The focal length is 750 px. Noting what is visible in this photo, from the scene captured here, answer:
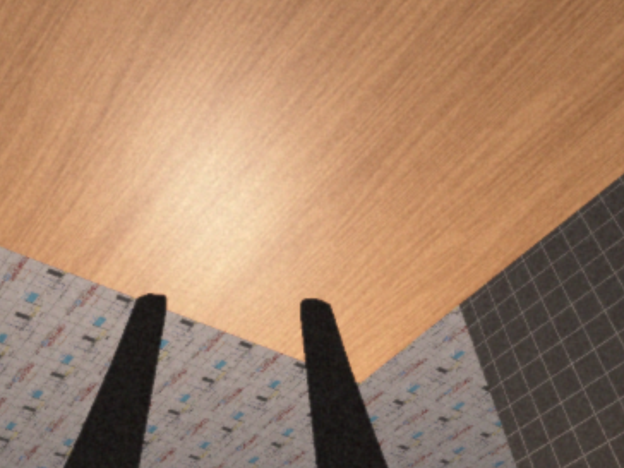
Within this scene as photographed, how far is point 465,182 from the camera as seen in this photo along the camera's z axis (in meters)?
0.520

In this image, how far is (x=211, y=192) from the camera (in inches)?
19.61

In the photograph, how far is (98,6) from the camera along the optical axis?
1.283ft

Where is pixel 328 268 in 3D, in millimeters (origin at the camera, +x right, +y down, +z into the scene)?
(11, 25, 565)

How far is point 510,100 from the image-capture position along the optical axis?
475 millimetres

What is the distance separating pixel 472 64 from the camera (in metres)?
0.451

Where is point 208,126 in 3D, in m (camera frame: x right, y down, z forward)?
(-0.064, -0.067, 0.458)

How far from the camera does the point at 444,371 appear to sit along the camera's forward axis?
89.18 inches

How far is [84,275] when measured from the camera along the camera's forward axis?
1.769ft

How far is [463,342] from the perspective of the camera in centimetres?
217.5

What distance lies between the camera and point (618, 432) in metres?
0.701
